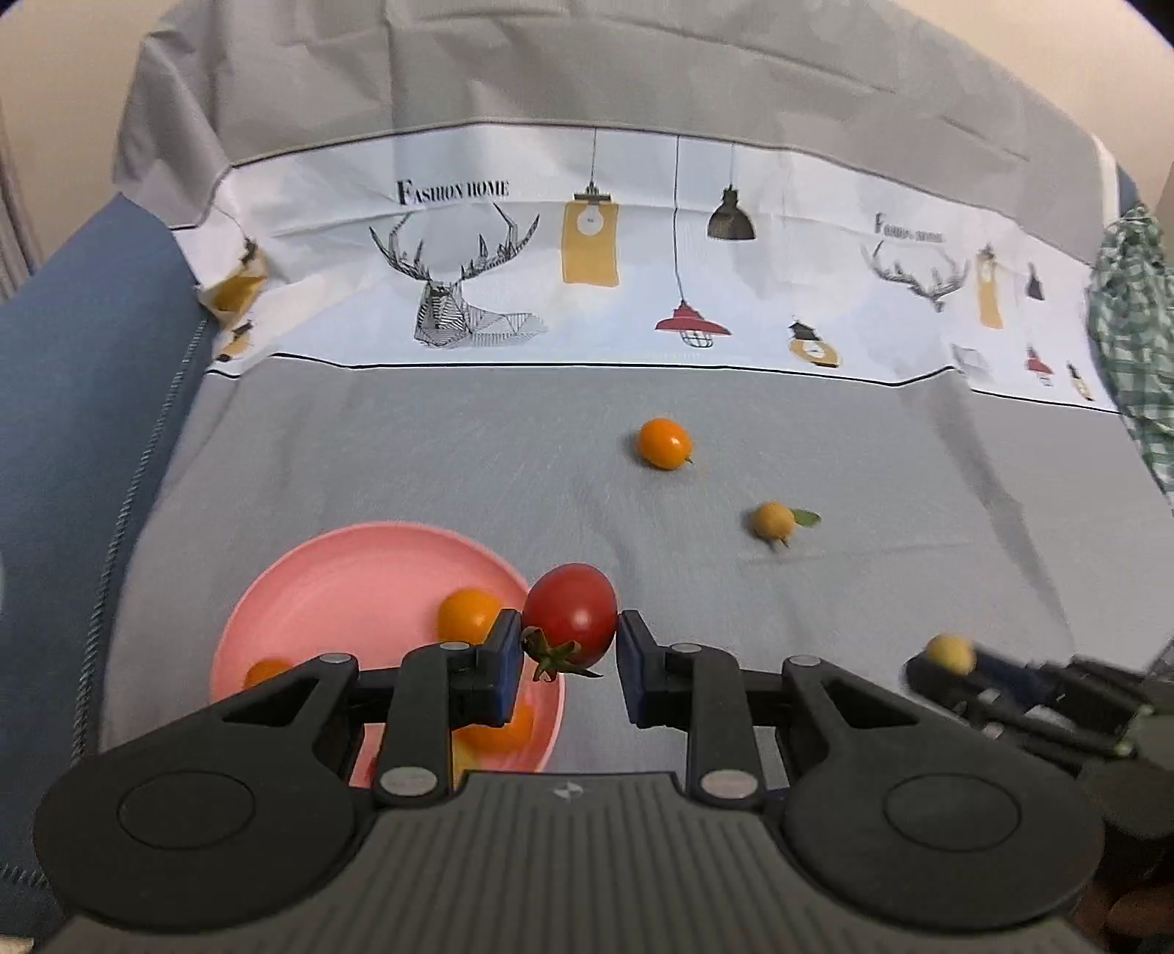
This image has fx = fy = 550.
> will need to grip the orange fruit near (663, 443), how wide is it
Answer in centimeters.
I'd estimate 4.0cm.
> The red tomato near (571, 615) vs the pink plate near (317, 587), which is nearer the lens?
The red tomato, by the look of it.
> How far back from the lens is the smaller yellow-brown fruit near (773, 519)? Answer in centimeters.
36.9cm or so.
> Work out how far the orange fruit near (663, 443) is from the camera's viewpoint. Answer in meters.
0.402m or so.
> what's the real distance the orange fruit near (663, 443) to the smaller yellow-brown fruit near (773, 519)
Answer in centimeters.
About 9.9cm apart.
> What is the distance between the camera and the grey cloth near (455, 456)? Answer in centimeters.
It's roughly 40.2cm from the lens.
